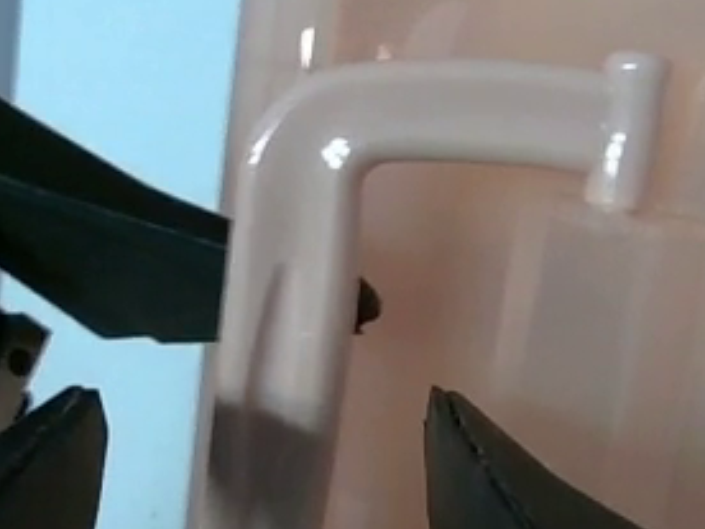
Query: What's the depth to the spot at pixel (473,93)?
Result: Looks like 14.8 cm.
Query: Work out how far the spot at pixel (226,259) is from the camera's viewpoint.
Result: I'd estimate 16.5 cm.
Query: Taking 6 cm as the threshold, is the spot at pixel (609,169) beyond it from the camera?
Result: yes
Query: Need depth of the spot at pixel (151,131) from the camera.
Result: About 61.3 cm from the camera.
